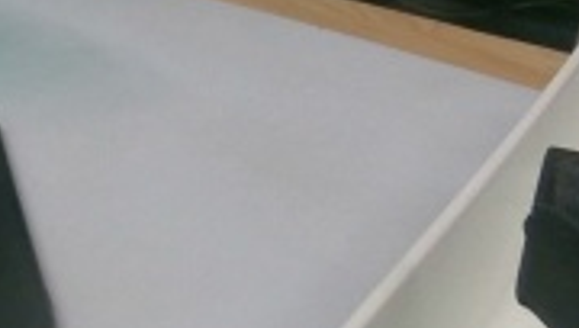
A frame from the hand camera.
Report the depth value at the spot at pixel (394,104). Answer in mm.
That's 386 mm.

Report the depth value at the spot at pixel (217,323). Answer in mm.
That's 253 mm.

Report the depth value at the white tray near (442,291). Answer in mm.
That's 176 mm.

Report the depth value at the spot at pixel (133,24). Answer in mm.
That's 455 mm.

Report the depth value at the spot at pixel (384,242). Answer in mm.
That's 297 mm.

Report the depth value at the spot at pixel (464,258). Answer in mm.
That's 184 mm.

